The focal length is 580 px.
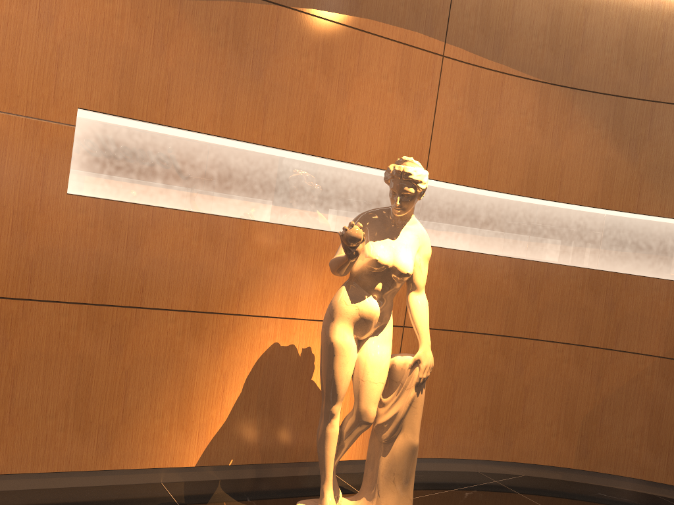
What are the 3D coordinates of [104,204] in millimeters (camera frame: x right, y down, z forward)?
(-1122, -233, 2815)

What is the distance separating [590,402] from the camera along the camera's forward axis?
390 centimetres

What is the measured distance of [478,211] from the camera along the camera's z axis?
146 inches

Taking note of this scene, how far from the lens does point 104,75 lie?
2.77 meters

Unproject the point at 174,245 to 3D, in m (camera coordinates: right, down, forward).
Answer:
(-0.83, -0.04, 2.97)

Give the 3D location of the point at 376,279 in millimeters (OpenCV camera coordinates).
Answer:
(185, 126, 2755)

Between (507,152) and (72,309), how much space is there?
8.86ft

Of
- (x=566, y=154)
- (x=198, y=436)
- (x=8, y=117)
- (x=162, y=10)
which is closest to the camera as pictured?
(x=8, y=117)

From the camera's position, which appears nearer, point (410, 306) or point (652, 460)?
point (410, 306)

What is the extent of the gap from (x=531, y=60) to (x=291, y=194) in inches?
72.1

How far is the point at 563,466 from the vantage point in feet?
12.8

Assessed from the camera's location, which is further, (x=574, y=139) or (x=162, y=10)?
(x=574, y=139)

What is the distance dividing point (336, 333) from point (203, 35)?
1.63 m

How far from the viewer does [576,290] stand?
3868mm

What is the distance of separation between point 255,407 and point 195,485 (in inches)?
19.9

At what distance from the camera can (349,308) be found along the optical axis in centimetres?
274

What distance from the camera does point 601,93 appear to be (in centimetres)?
383

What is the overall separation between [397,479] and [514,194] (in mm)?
1950

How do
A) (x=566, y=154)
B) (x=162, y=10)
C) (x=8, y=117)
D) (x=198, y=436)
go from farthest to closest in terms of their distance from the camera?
(x=566, y=154) → (x=198, y=436) → (x=162, y=10) → (x=8, y=117)

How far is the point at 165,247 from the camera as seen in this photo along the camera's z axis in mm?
2951

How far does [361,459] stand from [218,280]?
143 cm

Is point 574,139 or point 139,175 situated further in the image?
point 574,139

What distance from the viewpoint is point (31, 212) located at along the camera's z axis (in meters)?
2.69
